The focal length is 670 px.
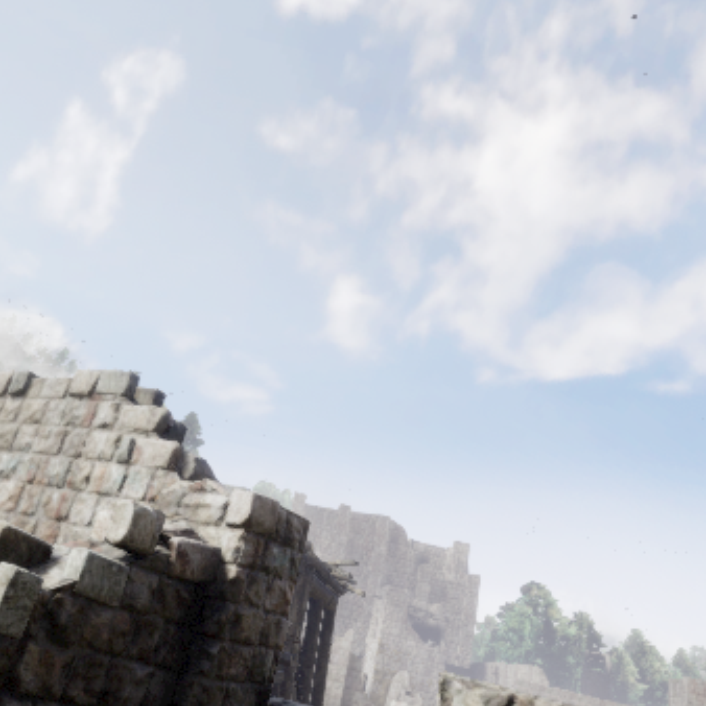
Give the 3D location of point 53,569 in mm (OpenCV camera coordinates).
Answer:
(-2522, 1838, 5266)

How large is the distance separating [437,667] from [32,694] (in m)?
60.2

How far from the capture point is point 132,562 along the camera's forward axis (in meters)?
5.69

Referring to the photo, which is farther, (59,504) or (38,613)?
(59,504)

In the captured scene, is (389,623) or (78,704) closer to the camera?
(78,704)

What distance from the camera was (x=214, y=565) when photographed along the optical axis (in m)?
6.58

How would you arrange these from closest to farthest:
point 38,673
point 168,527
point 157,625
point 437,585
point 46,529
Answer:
point 38,673 < point 157,625 < point 168,527 < point 46,529 < point 437,585

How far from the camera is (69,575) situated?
5.17 metres

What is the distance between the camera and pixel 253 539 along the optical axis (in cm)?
685

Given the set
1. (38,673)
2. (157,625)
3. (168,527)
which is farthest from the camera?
(168,527)

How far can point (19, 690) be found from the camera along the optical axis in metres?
4.62

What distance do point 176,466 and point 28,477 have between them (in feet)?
7.87

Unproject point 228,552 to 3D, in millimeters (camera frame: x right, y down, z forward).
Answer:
(-1297, 2075, 6687)

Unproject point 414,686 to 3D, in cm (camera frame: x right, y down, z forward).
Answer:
(494, 2876, 5770)

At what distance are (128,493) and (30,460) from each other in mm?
1950

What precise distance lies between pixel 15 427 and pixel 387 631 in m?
55.8

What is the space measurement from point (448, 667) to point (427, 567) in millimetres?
10085

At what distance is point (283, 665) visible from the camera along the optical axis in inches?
704

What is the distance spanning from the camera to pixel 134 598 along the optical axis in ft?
18.7

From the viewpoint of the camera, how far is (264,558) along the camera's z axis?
23.0 ft

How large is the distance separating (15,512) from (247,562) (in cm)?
383

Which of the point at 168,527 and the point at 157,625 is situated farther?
the point at 168,527

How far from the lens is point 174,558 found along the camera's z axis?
612cm
